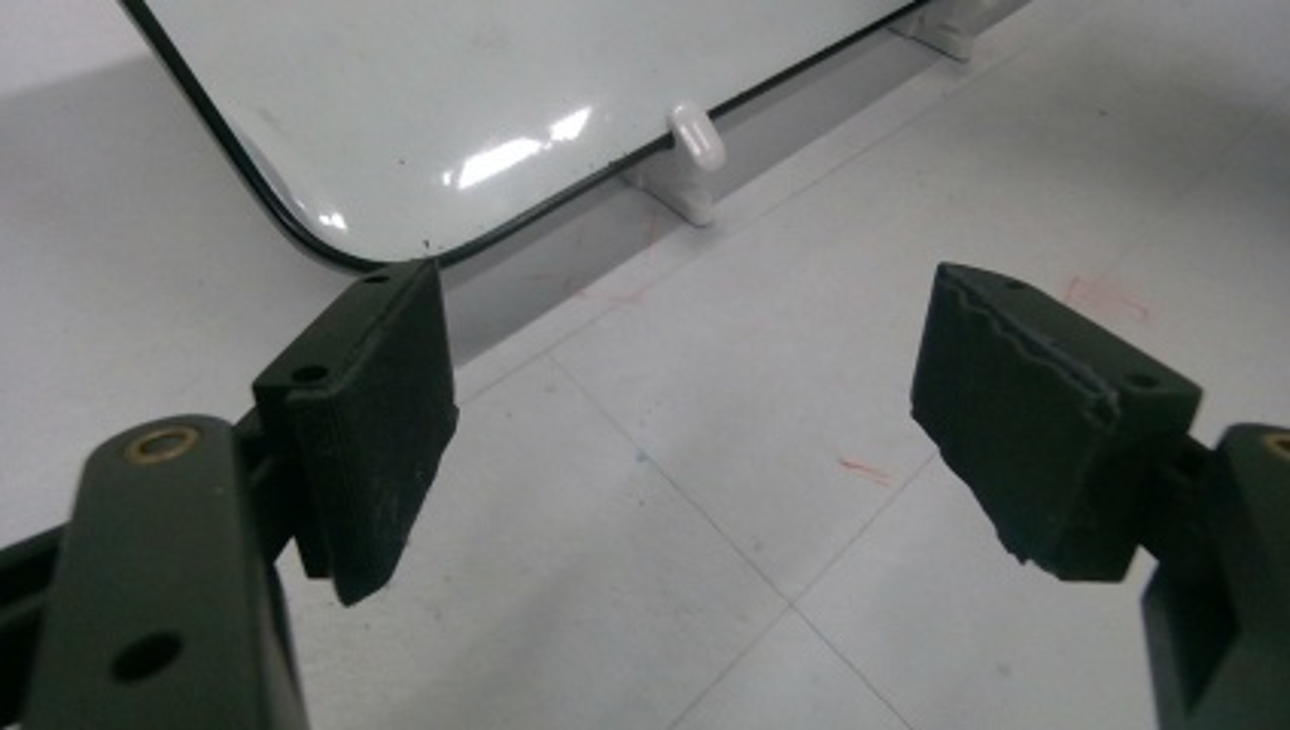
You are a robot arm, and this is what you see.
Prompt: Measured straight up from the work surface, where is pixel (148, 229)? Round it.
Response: approx. 0.00 meters

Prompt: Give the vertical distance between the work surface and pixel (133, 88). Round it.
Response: approx. 0.00 meters

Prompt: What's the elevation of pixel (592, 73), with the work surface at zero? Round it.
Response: approx. 0.05 meters

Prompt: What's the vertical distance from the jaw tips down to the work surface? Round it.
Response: approx. 0.07 meters

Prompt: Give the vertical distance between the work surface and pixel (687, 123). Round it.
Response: approx. 0.04 meters

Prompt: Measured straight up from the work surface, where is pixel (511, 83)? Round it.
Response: approx. 0.05 meters

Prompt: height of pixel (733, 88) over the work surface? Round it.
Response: approx. 0.03 meters

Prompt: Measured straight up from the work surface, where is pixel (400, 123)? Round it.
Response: approx. 0.05 meters

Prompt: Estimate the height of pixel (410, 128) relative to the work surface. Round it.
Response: approx. 0.05 meters

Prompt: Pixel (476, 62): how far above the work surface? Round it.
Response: approx. 0.06 meters

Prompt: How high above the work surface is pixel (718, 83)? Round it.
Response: approx. 0.04 meters

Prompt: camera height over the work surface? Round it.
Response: approx. 0.15 meters

